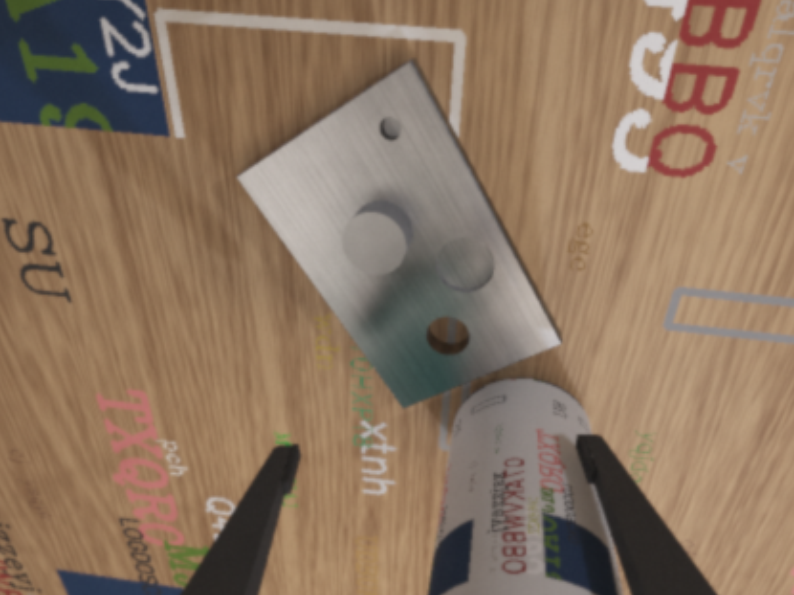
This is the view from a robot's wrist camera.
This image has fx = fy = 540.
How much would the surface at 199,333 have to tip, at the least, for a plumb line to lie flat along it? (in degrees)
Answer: 90°
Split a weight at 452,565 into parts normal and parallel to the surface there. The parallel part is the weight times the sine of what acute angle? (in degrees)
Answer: 90°
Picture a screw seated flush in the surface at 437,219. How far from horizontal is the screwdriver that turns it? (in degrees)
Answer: 90°
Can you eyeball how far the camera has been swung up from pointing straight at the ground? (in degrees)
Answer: 28°
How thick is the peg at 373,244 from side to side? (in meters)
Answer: 0.02 metres
